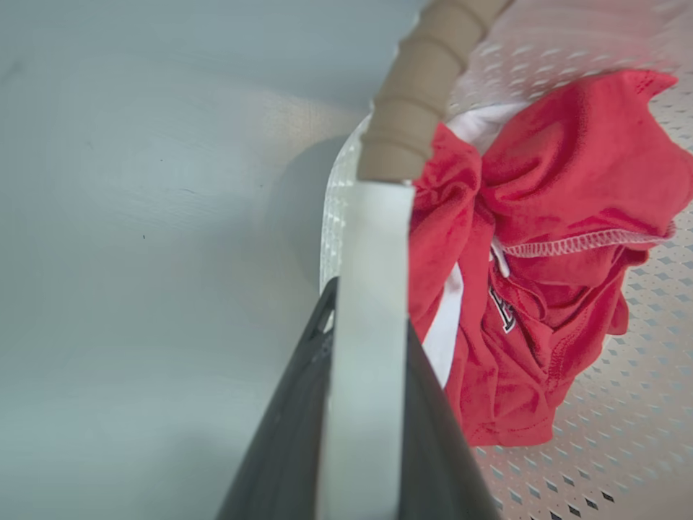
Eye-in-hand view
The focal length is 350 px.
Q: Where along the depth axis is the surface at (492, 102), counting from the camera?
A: 0.173 m
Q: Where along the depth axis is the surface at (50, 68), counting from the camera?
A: 0.158 m
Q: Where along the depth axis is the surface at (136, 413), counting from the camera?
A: 0.186 m
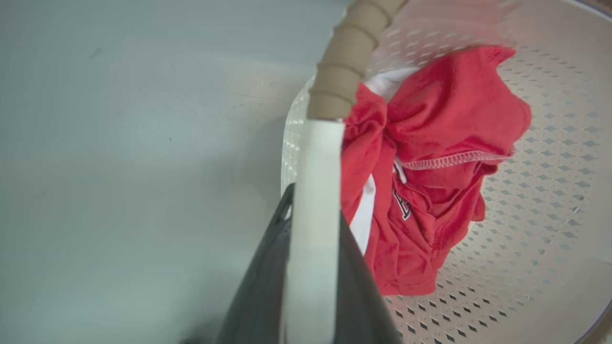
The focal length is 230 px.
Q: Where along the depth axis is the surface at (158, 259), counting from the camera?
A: 0.180 m
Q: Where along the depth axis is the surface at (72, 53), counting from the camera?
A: 0.141 m
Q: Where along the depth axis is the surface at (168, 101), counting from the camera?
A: 0.164 m
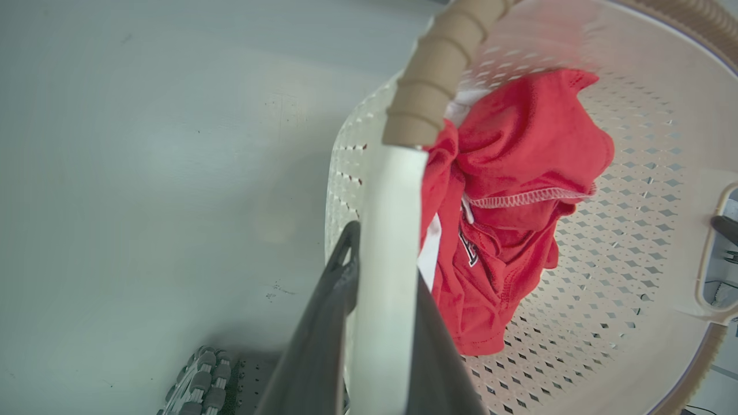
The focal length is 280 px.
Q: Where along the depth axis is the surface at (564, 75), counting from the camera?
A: 0.154 m
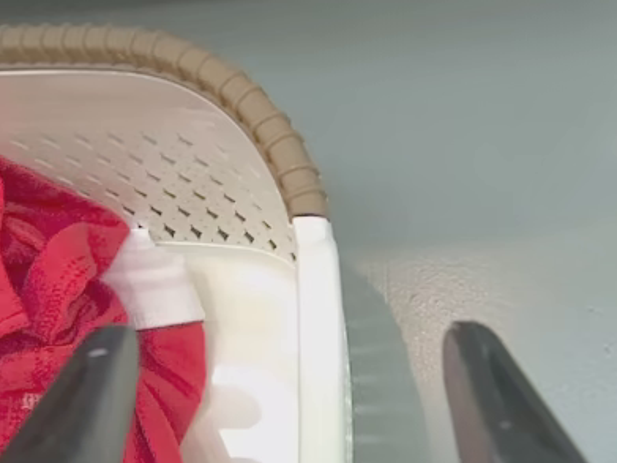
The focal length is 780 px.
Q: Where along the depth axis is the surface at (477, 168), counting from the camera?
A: 0.347 m
